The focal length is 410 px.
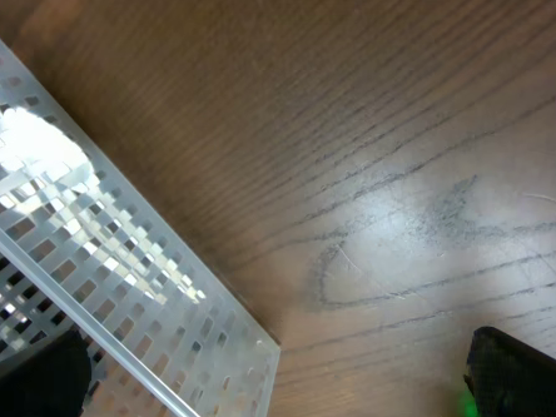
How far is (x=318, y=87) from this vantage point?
0.635ft

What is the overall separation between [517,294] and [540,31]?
0.13m

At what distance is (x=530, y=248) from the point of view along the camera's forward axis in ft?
0.67

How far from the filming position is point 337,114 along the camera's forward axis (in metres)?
0.20

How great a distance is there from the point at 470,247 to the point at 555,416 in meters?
0.16

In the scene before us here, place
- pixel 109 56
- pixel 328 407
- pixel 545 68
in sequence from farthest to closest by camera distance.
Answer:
1. pixel 328 407
2. pixel 109 56
3. pixel 545 68

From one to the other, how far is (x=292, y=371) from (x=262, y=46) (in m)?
0.23

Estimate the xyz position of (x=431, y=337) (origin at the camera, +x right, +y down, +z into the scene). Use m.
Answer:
(0.095, 0.080, 0.251)

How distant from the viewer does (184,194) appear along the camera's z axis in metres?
0.25

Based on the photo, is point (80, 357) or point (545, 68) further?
point (545, 68)

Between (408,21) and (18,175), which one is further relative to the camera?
(18,175)

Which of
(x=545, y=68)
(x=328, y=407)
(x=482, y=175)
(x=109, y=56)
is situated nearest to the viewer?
(x=545, y=68)

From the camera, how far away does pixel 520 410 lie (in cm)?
7.9

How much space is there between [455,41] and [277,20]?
0.252ft

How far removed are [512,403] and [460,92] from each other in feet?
0.45

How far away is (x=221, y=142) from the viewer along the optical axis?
0.730 ft

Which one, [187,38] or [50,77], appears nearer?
[187,38]

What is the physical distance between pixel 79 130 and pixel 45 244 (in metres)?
0.08

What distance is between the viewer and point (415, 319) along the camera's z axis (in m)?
0.25

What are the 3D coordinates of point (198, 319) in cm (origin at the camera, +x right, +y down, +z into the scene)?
(-4.8, 6.7, 24.1)

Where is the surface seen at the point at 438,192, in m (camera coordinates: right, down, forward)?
(0.080, -0.008, 0.204)

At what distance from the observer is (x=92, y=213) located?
21.8 cm

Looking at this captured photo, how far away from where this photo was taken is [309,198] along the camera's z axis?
22.5cm
